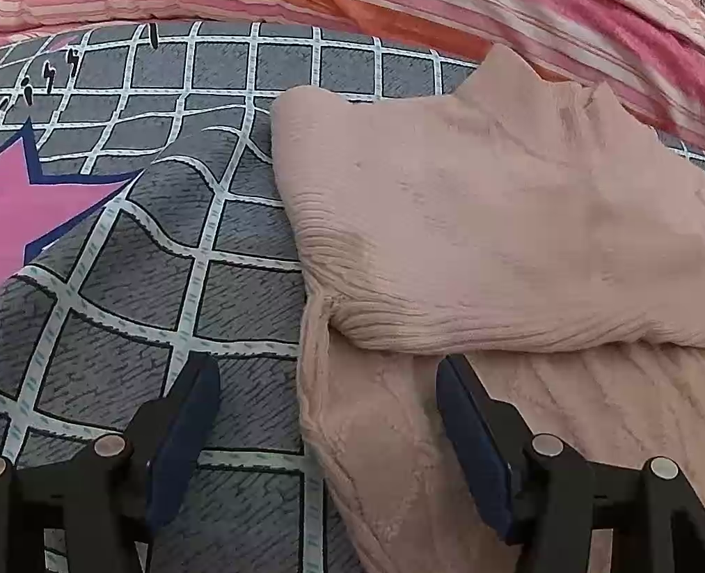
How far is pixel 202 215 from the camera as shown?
6.41 inches

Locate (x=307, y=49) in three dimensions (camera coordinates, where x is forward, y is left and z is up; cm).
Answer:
(25.3, 2.9, 15.8)

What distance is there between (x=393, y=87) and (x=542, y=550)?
0.884ft

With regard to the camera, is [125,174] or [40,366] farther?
[125,174]

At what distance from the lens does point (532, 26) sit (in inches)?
11.56

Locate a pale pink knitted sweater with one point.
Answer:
(530, 242)

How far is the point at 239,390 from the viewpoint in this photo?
114 mm

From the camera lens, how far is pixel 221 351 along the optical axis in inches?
4.86

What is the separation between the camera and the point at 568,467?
69 mm

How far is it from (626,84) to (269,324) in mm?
389

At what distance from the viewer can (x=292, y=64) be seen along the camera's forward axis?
0.825 ft

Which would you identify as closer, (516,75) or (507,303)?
(507,303)

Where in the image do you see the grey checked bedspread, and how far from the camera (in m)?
[113,326], 0.118 m

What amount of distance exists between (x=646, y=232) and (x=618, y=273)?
6.3cm

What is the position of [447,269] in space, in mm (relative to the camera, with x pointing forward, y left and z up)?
(150, -34, 6)

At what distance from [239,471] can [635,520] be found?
0.090 m

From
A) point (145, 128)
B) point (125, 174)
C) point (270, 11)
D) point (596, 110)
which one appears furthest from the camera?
point (270, 11)

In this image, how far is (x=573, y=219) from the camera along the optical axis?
194mm

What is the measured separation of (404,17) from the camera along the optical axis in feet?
0.994
